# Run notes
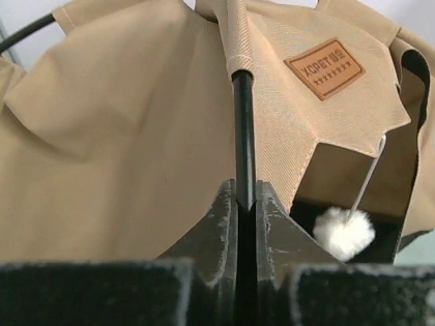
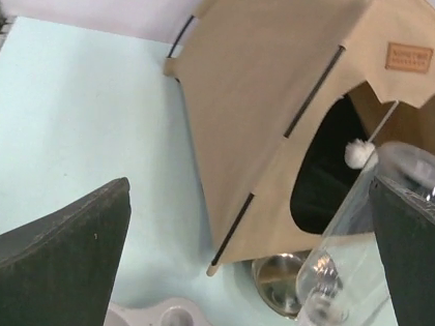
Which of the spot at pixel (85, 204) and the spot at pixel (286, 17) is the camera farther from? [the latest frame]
spot at pixel (286, 17)
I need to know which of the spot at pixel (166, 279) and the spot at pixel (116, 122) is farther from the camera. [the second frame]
spot at pixel (116, 122)
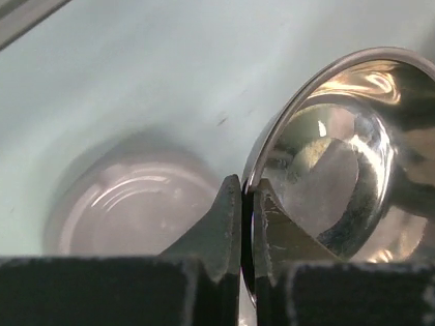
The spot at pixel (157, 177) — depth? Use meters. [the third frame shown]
0.347
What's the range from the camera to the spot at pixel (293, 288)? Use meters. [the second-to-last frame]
0.547
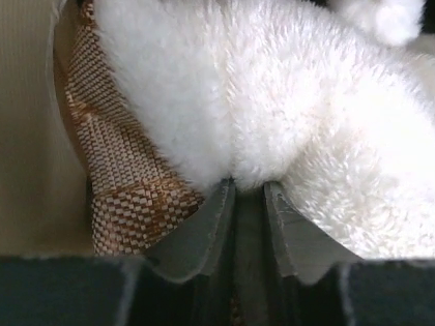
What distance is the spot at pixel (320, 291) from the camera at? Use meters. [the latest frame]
0.041
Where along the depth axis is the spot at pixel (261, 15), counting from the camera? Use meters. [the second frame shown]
0.524
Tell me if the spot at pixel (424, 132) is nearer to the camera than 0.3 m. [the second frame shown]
No.
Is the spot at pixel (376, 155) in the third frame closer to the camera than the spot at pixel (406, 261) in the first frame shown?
Yes.
